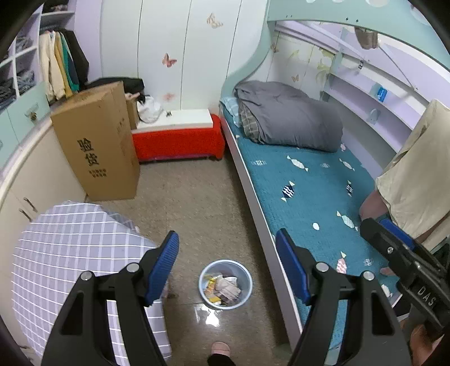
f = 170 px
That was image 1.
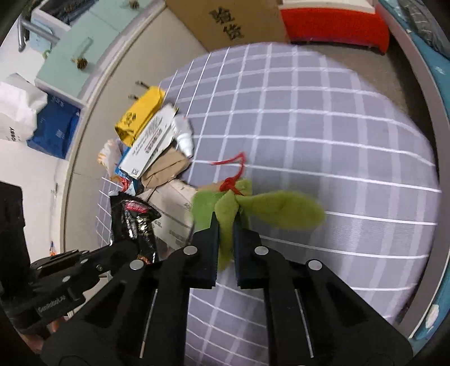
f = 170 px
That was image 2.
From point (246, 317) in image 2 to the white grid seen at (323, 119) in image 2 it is 8.8 inches.
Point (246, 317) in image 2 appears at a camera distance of 5.4 inches.
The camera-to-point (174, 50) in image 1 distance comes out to 41.2 inches.
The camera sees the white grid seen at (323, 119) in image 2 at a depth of 6.0 inches.
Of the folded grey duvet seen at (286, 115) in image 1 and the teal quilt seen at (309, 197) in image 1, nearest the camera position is the teal quilt.
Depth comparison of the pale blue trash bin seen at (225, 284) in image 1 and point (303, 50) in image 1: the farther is point (303, 50) in image 1.
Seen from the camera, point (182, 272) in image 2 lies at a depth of 2.4 inches.
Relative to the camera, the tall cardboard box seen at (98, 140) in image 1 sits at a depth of 31.5 inches.
